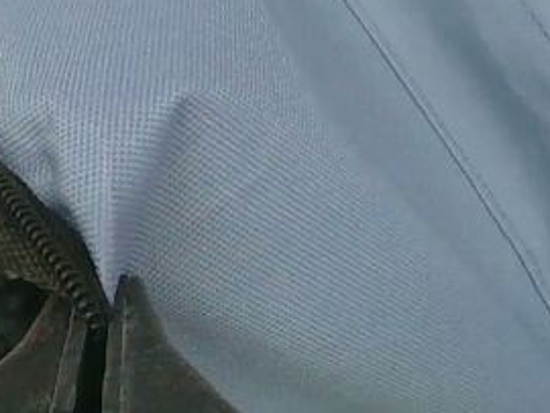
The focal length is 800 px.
[request] Which one is more distant from the lens: point <3, 116> or point <56, 350>?
[reply] Point <3, 116> lies farther out.
[request] Not the pixel distance, the real one: how far is point <3, 116> from point <343, 11>?
[reply] I'd say 5.1 inches.
[request] Camera distance of point <45, 348>?
[reply] Maybe 4.0 inches.
[request] Which one is less deep in the scene, point <343, 11> or point <135, 399>?
[reply] I'd say point <135, 399>.
[request] Tell me if point <56, 348> is nearer to the camera than 6 inches.
[reply] yes
[request] Looking at this photo, what's the depth of point <86, 188>?
[reply] It's 5.6 inches away.
